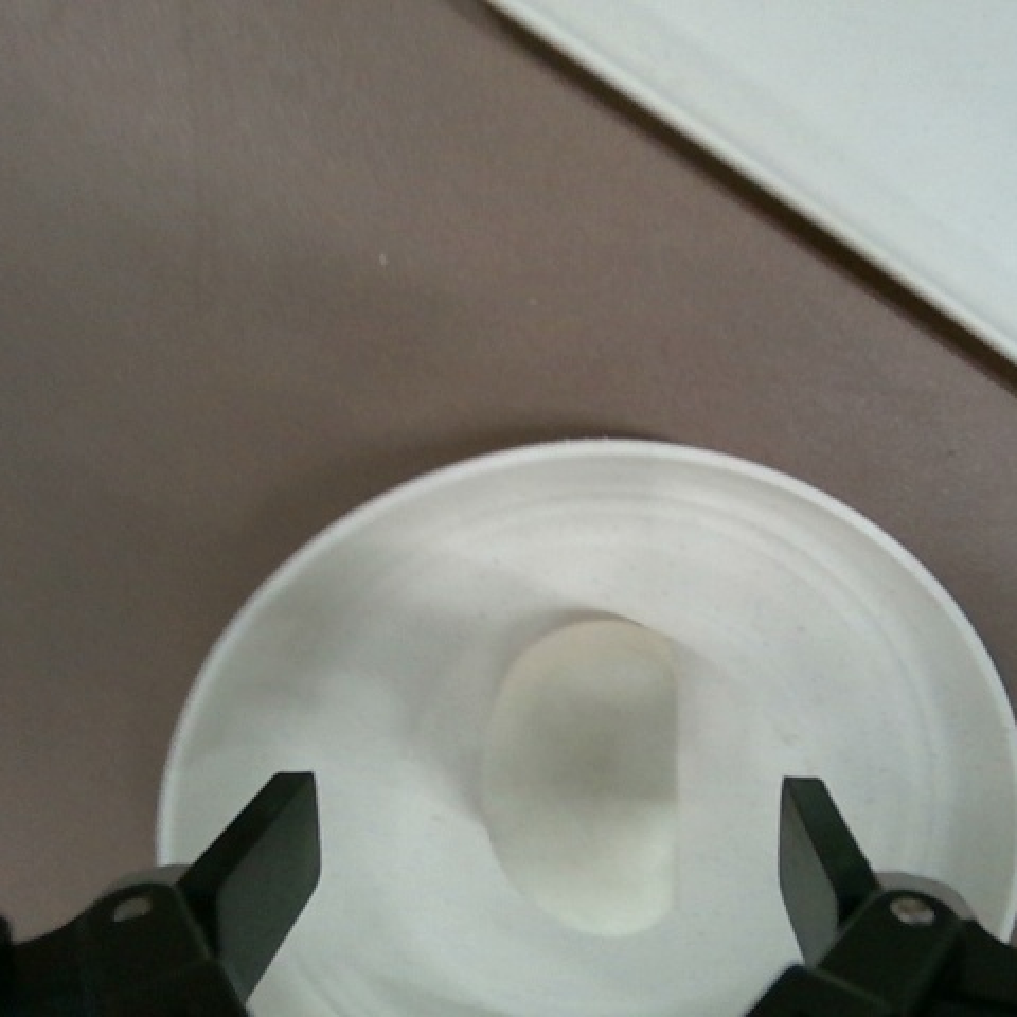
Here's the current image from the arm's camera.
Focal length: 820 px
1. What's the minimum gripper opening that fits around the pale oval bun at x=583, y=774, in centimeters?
~4.7 cm.
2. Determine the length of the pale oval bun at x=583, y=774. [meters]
~0.074 m.
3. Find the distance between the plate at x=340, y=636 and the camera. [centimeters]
~18.0 cm.
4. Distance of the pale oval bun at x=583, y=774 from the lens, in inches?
~7.4 in.
